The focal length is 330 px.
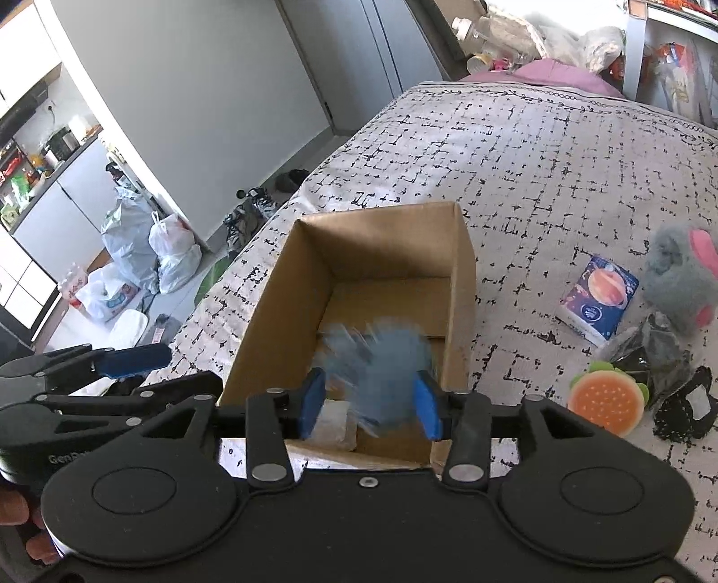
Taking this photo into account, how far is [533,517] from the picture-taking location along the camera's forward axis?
4.1cm

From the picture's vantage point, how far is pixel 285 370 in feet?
0.918

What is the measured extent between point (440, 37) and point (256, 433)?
0.927 m

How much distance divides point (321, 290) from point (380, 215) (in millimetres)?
106

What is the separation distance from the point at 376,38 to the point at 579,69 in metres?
0.894

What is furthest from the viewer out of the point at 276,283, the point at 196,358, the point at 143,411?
the point at 196,358

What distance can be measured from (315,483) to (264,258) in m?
0.414

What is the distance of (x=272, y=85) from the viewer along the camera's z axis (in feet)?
4.206

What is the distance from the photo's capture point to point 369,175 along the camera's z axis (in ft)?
1.593

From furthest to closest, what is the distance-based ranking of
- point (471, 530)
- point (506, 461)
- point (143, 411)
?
point (506, 461)
point (143, 411)
point (471, 530)

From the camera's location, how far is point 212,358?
1.207 ft

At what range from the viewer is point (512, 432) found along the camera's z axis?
8.3 cm

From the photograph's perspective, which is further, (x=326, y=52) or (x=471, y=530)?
(x=326, y=52)

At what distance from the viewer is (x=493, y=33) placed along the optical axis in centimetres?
63.6

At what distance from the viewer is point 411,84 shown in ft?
3.915

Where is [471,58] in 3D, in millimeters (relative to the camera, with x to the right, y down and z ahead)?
(270, -625, 689)

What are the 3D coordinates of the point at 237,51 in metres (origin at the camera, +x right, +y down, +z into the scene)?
(-0.560, -1.048, 1.069)

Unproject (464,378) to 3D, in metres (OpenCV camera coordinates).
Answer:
(0.067, 0.057, 0.224)

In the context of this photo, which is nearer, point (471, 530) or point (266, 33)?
point (471, 530)

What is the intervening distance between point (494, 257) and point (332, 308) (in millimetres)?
175

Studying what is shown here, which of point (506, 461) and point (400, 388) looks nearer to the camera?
point (400, 388)

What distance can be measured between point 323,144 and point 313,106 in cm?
21.4

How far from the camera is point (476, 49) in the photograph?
0.678 meters
